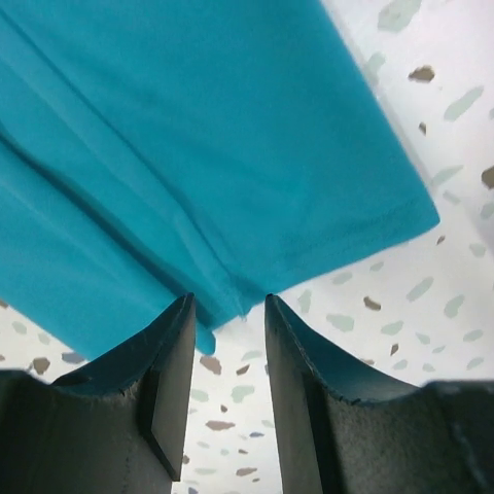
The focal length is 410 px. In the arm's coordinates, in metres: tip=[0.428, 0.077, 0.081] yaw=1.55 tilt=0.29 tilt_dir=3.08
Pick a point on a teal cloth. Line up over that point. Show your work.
Teal cloth: at (106, 159)
Going straight down, the gripper lands at: (228, 212)
Error right in the picture: about -0.058 m
Error up in the picture: about 0.029 m
Picture right, in the arm's axes = (cos(yaw), sin(yaw)) = (cos(1.55), sin(1.55)) = (0.021, 1.000)
Picture up, in the arm's axes = (-sin(yaw), cos(yaw)) = (-1.000, 0.021)
Move = error right * picture right + error up * picture up = -0.058 * (0.021, 1.000) + 0.029 * (-1.000, 0.021) = (-0.030, -0.057) m
Target = tip + move = (0.428, 0.077) + (-0.030, -0.057) = (0.398, 0.020) m
Distance to move = sqrt((-0.030)^2 + (-0.057)^2) = 0.064 m
Lined up to begin with (within 0.02 m)? 0.064 >= 0.02, so no
